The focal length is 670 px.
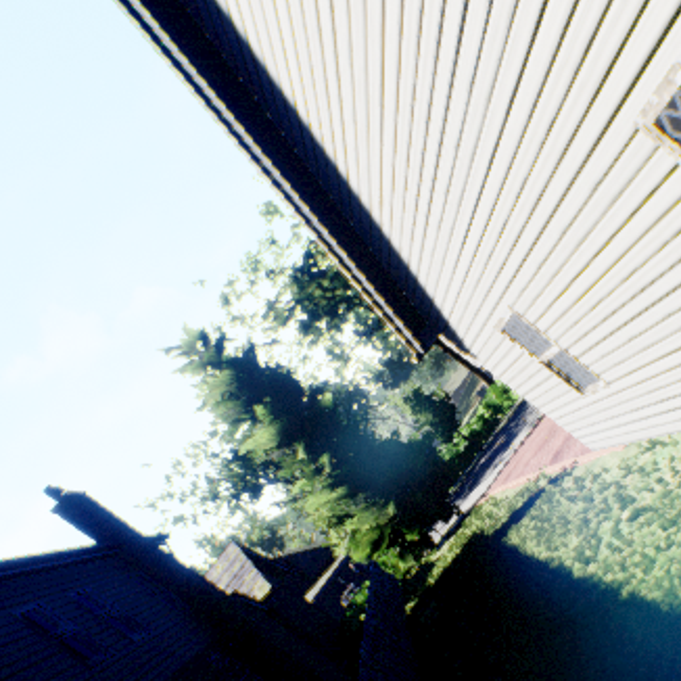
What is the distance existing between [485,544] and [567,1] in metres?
11.3

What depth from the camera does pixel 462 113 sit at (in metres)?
5.54

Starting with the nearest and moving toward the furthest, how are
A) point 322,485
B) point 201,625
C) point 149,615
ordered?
point 149,615, point 201,625, point 322,485

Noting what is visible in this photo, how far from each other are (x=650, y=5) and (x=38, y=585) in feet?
44.3

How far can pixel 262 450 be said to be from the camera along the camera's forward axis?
2862 cm

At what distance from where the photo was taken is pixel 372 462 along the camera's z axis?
29.1m

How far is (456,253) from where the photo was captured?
791cm

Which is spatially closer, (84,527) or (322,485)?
(84,527)

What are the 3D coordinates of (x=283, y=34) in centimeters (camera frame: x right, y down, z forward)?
(-42, -263, 673)

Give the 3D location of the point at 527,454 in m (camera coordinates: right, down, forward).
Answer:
(5.39, 3.27, 18.50)

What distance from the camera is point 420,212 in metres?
7.68

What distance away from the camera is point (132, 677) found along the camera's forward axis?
38.3ft

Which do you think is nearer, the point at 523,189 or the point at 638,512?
the point at 523,189

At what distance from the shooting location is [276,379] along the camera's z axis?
29.2 meters

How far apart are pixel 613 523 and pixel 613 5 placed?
5.31m

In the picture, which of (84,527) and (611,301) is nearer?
(611,301)

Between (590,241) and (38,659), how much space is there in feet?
33.2

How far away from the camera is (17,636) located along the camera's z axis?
35.7 feet

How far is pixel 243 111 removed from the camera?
333 inches

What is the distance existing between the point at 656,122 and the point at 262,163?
5500 millimetres

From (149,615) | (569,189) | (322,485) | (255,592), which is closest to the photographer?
(569,189)

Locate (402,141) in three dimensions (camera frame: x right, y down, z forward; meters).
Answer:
(0.63, -1.80, 6.67)

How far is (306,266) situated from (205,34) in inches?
1510
